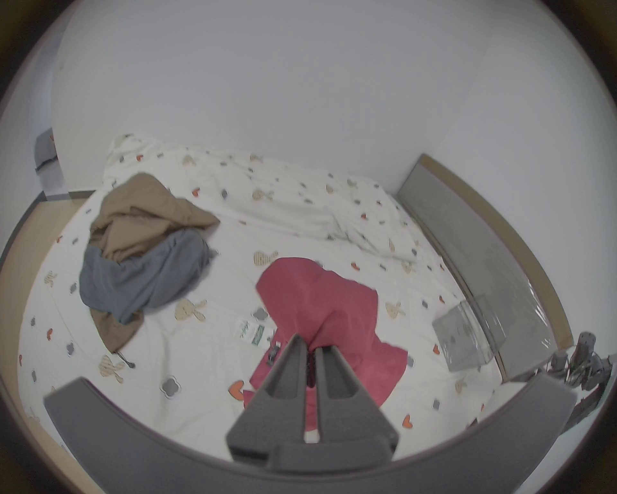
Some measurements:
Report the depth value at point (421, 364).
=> Estimated at 39.2 centimetres.
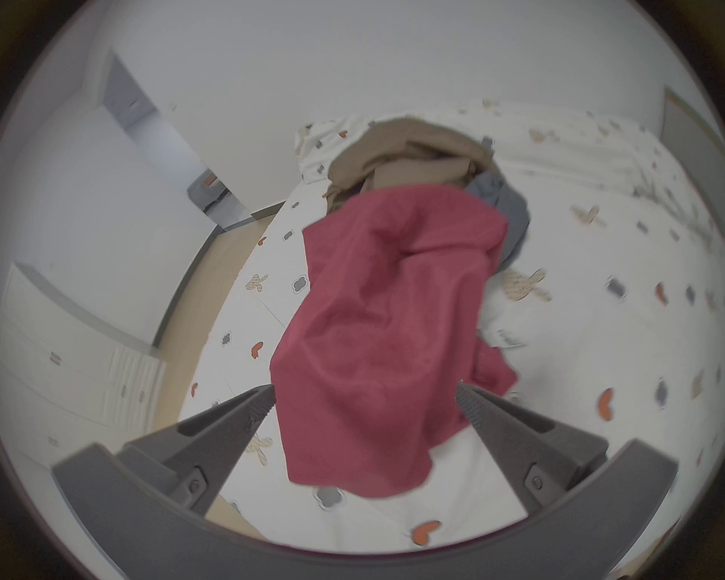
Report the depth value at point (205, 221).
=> Estimated at 208.7 centimetres.
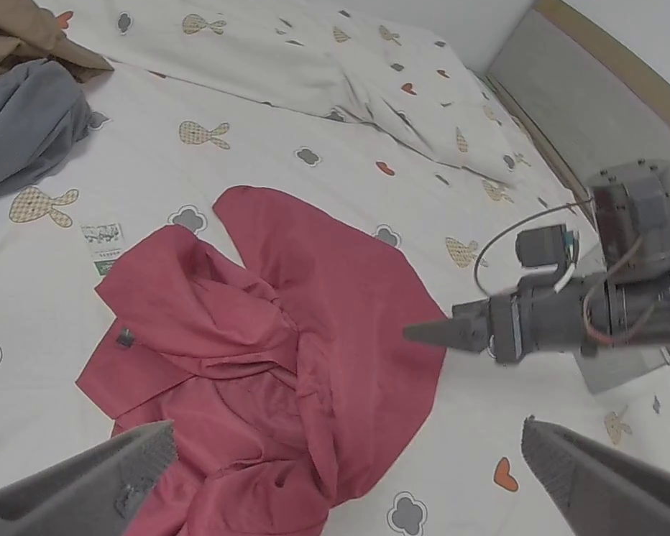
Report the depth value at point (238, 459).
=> Estimated at 29.6 centimetres.
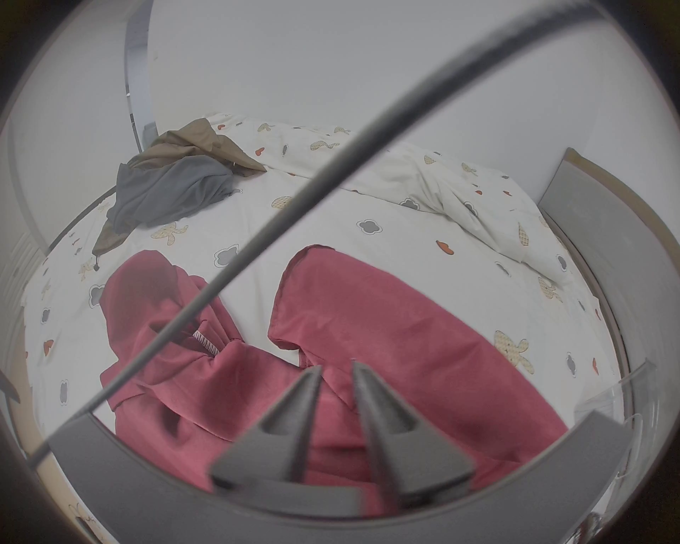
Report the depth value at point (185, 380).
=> Estimated at 7.5 centimetres.
